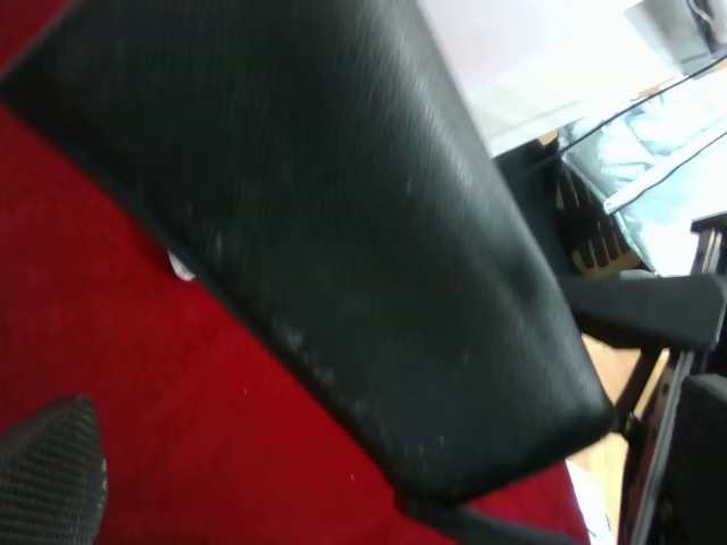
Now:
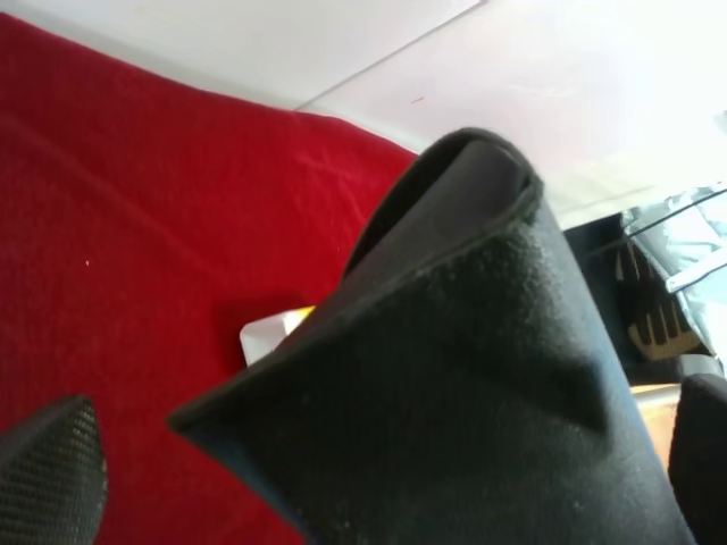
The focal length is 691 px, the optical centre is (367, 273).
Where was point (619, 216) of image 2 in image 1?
[556, 143]
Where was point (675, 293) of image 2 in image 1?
[612, 214]
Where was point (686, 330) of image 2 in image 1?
[626, 251]
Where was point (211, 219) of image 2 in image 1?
hidden
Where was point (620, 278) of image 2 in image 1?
[561, 207]
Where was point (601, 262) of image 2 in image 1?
[541, 192]
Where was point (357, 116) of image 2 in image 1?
hidden
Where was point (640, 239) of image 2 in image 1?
[575, 164]
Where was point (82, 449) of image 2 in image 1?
on the gripper
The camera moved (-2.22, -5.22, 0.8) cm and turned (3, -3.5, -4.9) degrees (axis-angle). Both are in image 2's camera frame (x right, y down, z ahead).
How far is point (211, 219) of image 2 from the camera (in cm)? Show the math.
In image 1: hidden, so can't triangulate
Depth by eye ≈ 42.7 cm
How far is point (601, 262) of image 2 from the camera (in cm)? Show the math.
In image 1: (541, 192)
Lens distortion: small
With the camera's turn undone = (541, 192) rotated by (-3, 3.5, 4.9) degrees = (591, 244)
Shift in y = 244 − 262 = -18 px
Pixels from centre = 244 − 273 = -29 px
Depth = (focal length × move down − pixels from centre × move ahead) / shift = (691 × (-5.22) − (-29) × 0.8) / (-18) = (-3607.02 − (-23.2)) / (-18) = -3583.82 / (-18) = 199.1 cm
